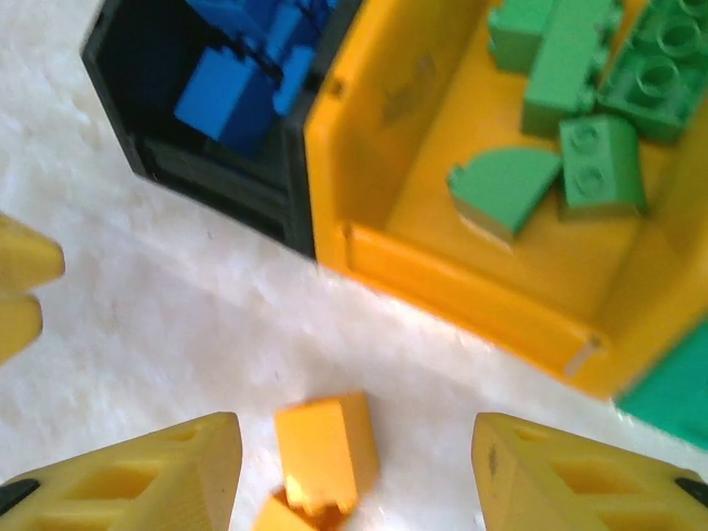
1. Is the green lego at (498, 193) farther from the gripper's fingertips than 50 millimeters, taking the shortest straight path? Write 1 for yes and 0 for no.
1
2. On screen, is the green lego at (498, 193) positioned down or up compared with the yellow lego at (325, 436)?
up
3. Horizontal position check: is the yellow lego at (325, 436) right or left of the green brick at (603, 183) in the image?
left
4. In the image, which vertical direction moves the gripper toward the green brick at (603, 183)?
up
